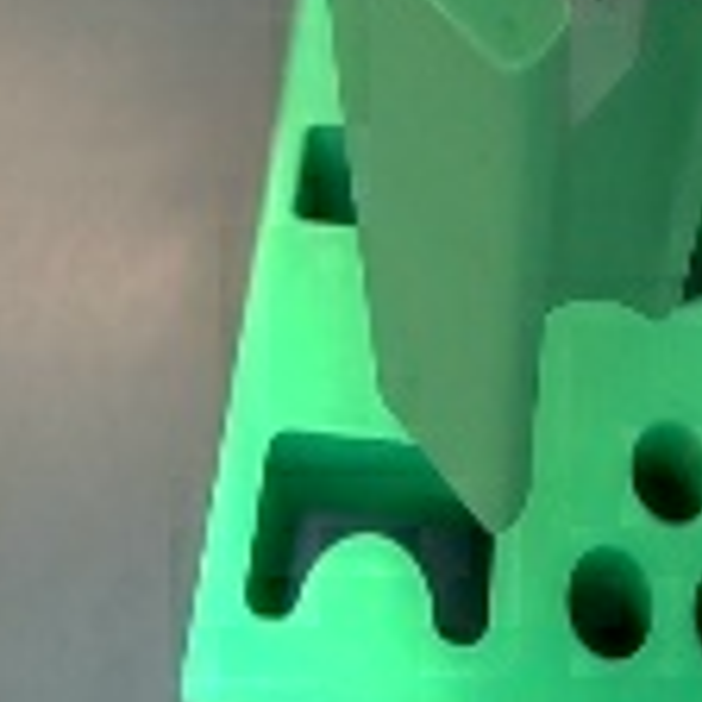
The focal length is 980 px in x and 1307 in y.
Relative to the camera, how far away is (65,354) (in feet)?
1.123

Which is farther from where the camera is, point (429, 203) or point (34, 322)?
point (34, 322)

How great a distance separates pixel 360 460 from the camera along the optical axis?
27.8 centimetres

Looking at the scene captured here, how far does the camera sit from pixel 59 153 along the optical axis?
14.64 inches

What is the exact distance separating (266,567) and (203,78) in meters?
0.163

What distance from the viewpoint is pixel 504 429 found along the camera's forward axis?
16.0 centimetres

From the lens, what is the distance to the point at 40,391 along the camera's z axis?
33.9cm

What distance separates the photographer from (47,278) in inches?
13.92

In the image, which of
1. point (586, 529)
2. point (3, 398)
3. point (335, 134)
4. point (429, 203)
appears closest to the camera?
point (429, 203)

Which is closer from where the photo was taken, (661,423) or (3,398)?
(661,423)

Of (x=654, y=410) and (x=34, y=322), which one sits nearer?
(x=654, y=410)

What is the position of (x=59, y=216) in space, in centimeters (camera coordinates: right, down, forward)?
(-10.4, -3.7, 36.2)

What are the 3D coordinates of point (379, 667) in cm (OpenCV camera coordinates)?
(0.8, 5.8, 24.8)

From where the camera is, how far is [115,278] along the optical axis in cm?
35.1

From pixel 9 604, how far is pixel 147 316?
80mm

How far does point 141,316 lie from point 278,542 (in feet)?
0.301

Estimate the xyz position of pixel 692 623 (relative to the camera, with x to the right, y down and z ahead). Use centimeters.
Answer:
(8.6, 5.1, 24.3)

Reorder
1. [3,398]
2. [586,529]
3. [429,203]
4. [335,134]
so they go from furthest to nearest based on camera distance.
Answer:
[3,398] > [335,134] > [586,529] > [429,203]

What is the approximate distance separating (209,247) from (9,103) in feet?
0.317

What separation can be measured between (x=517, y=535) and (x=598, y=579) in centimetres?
2.6

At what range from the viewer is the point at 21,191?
0.367 m

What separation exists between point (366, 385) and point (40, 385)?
0.125m

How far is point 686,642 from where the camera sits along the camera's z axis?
0.241m
